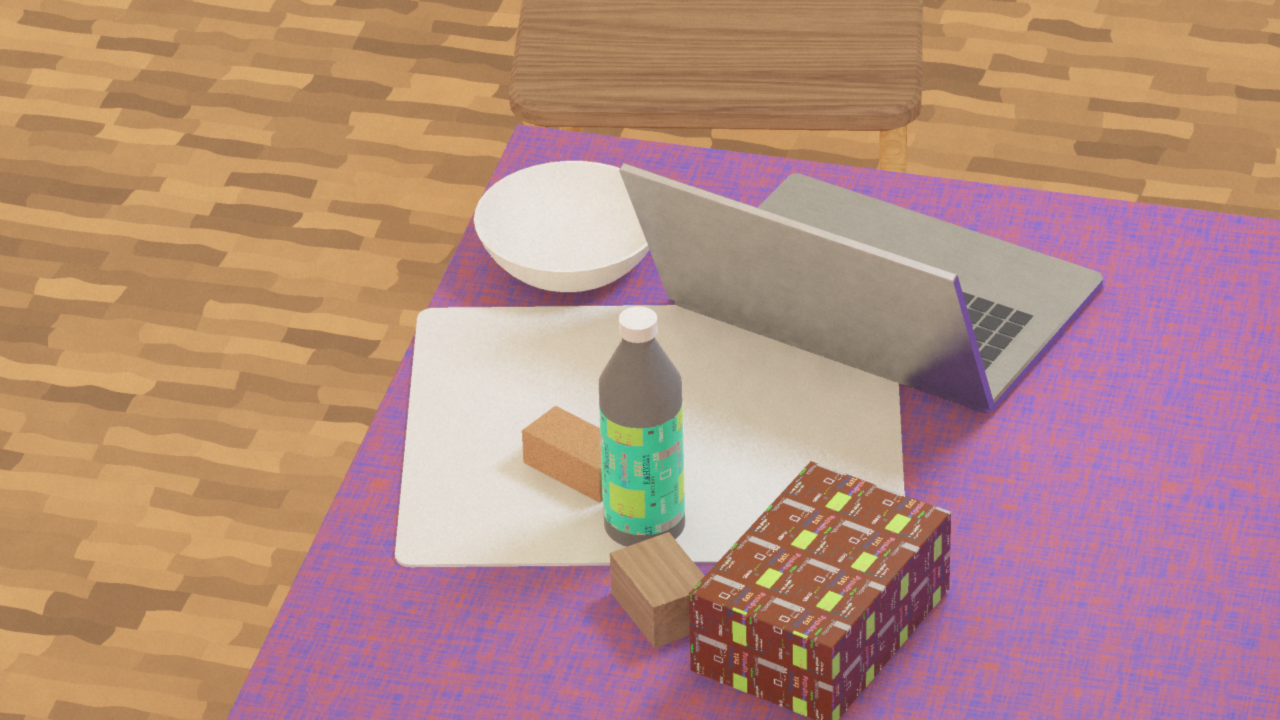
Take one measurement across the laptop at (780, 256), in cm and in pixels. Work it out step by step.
Real span ≈ 37.6 cm
Edges: (634, 208), (1050, 345)
Span in the image = √((1050 - 634)² + (345 - 208)²) = 438 px
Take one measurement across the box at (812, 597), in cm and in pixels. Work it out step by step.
Real span ≈ 20.7 cm
Edges: (736, 688), (901, 494)
Span in the image = √((901 - 736)² + (688 - 494)²) = 255 px
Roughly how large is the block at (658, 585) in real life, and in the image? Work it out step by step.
Real span ≈ 8.2 cm
Edges: (628, 546), (689, 624)
Span in the image = √((689 - 628)² + (624 - 546)²) = 99 px
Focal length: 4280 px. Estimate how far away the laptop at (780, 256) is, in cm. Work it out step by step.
Depth = focal length · real span / span in the image = 4280 · 37.6 / 438 = 367.4 cm
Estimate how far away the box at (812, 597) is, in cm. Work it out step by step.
Depth = focal length · real span / span in the image = 4280 · 20.7 / 255 = 347.4 cm
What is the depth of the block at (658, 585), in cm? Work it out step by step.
Depth = focal length · real span / span in the image = 4280 · 8.2 / 99 = 354.5 cm
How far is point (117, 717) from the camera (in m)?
4.476
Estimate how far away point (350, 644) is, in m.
3.393
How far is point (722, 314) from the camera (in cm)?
369.8
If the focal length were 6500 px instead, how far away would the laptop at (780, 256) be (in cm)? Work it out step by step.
Depth = focal length · real span / span in the image = 6500 · 37.6 / 438 = 558.0 cm
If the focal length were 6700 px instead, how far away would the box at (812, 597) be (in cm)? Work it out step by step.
Depth = focal length · real span / span in the image = 6700 · 20.7 / 255 = 543.9 cm
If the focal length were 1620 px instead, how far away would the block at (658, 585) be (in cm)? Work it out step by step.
Depth = focal length · real span / span in the image = 1620 · 8.2 / 99 = 134.2 cm
